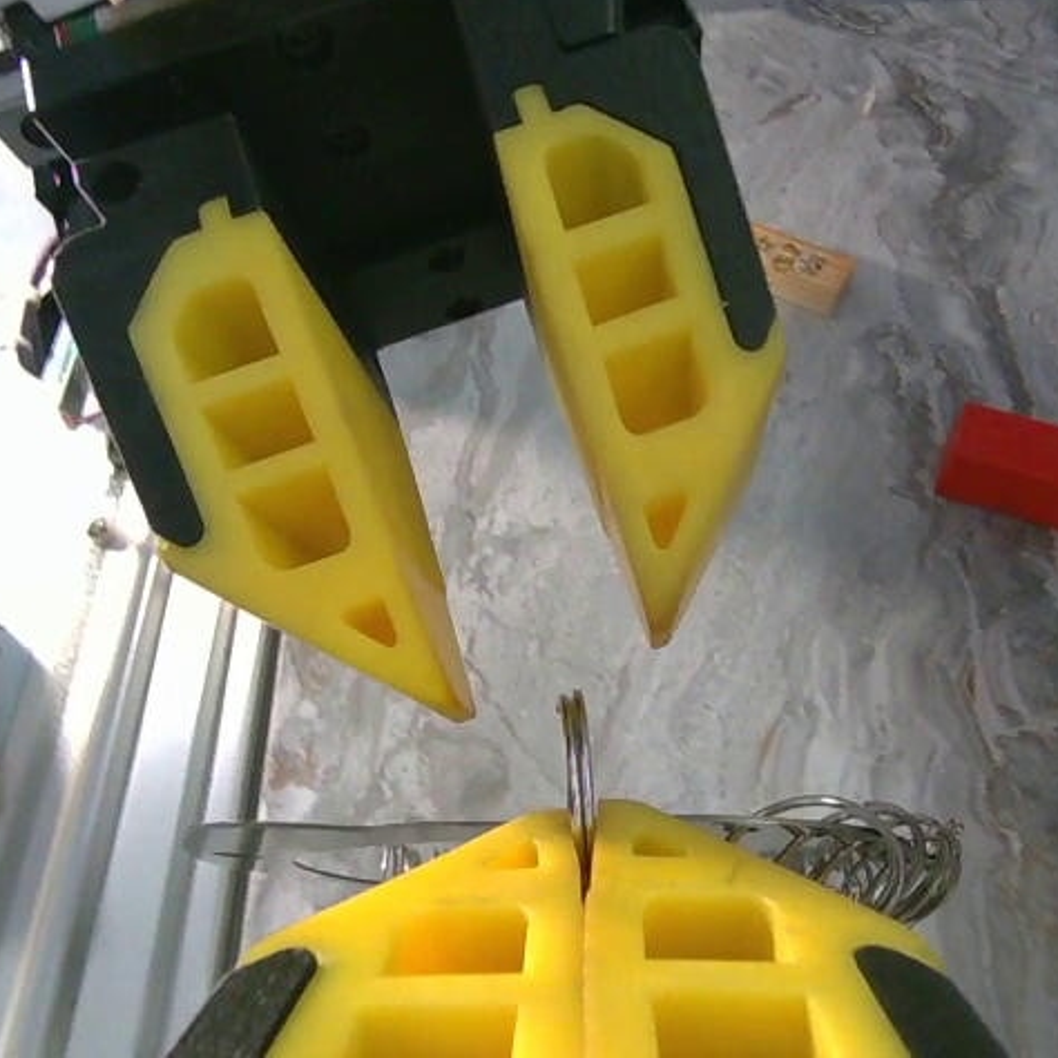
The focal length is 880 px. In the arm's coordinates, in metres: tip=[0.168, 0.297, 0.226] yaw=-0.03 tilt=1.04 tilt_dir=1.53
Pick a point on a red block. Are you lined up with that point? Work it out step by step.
Red block: pixel (1023, 465)
Spot straight below the gripper: (573, 1024)
Error right in the image ≈ 0.180 m
Error up in the image ≈ 0.185 m
Image right, in the arm's axes = (cos(yaw), sin(yaw)) = (cos(-0.03), sin(-0.03)) = (1.000, -0.030)
Image up, in the arm's axes = (-sin(yaw), cos(yaw)) = (0.030, 1.000)
Move = error right · image right + error up · image up = 0.180 · (1.000, -0.030) + 0.185 · (0.030, 1.000) = (0.186, 0.180) m
Target = tip + move = (0.168, 0.297) + (0.186, 0.180) = (0.354, 0.477) m
Distance to move = √(0.186² + 0.180²) = 0.259 m
Lined up (within 0.02 m)? 0.259 ≥ 0.02, so no
